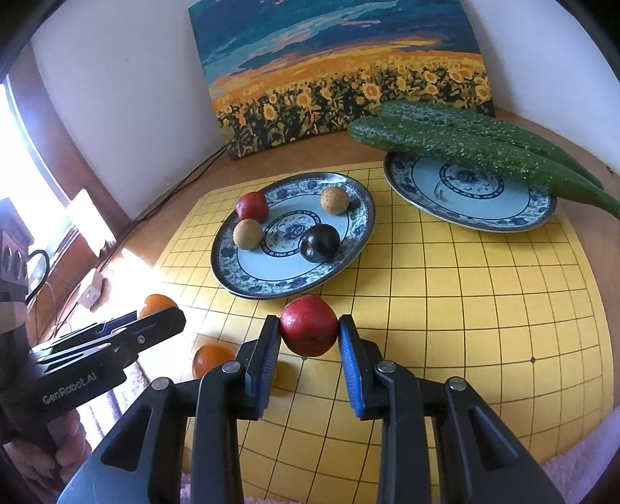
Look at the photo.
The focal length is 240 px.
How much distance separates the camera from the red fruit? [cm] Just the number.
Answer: 10.7
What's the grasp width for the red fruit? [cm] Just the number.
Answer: 2.9
